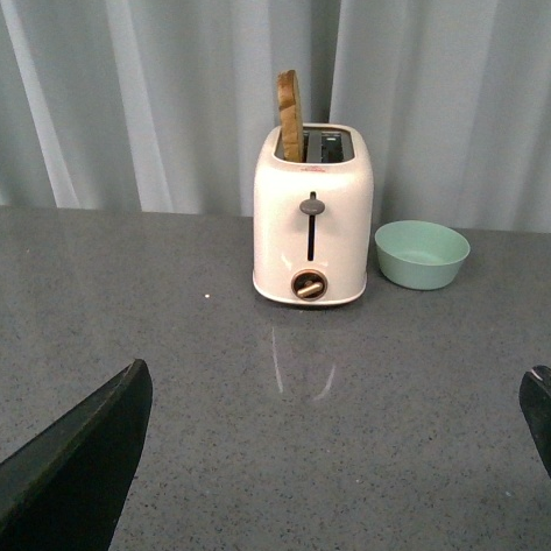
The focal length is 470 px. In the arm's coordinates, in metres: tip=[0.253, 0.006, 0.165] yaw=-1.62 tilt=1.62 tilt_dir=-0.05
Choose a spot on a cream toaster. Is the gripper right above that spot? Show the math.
Cream toaster: pixel (313, 218)
Spot straight below the gripper: below the image
Offset right in the image ≈ 0.017 m
Offset up in the image ≈ 0.361 m
Image right, in the arm's axes = (cos(yaw), sin(yaw)) = (cos(-1.62), sin(-1.62)) = (-0.049, -0.999)
Image up, in the arm's axes = (-sin(yaw), cos(yaw)) = (0.999, -0.049)
Move = offset right * image right + offset up * image up = 0.017 * (-0.049, -0.999) + 0.361 * (0.999, -0.049) = (0.360, -0.035) m
New position = tip + move = (0.253, 0.006) + (0.360, -0.035) = (0.613, -0.029) m
Distance to move = sqrt(0.360^2 + (-0.035)^2) = 0.362 m
Lined up (within 0.02 m)? 0.362 >= 0.02, so no
